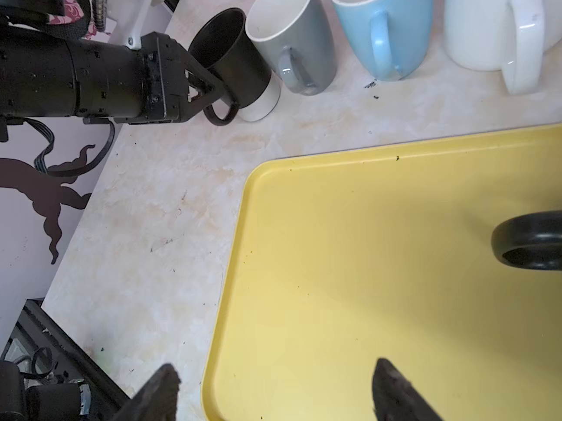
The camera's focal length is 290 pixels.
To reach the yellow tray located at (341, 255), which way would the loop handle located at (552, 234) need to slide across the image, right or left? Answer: left
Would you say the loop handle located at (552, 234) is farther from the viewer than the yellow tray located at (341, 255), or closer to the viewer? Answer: closer
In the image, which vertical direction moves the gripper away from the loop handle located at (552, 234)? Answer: down
